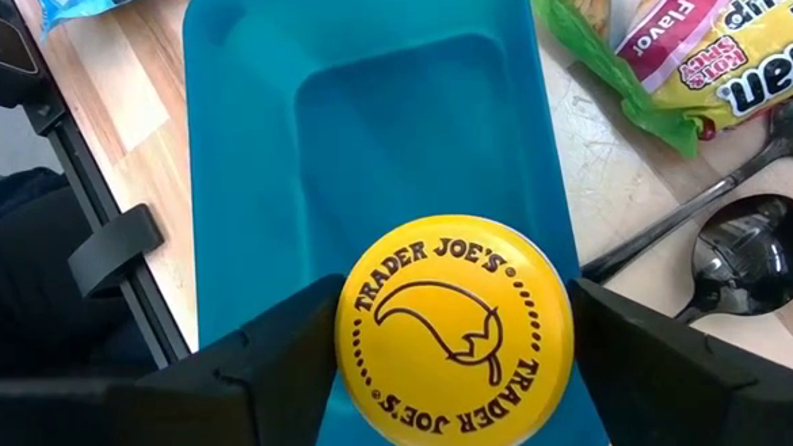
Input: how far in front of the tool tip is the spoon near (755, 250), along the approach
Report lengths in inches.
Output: Approx. 2.3 inches.
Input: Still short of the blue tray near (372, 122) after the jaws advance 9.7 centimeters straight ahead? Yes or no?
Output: Yes.
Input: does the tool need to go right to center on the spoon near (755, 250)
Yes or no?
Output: Yes.
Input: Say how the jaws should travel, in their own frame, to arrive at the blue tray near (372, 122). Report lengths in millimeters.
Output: Left: 33 millimeters / up: 24 millimeters / forward: 125 millimeters.
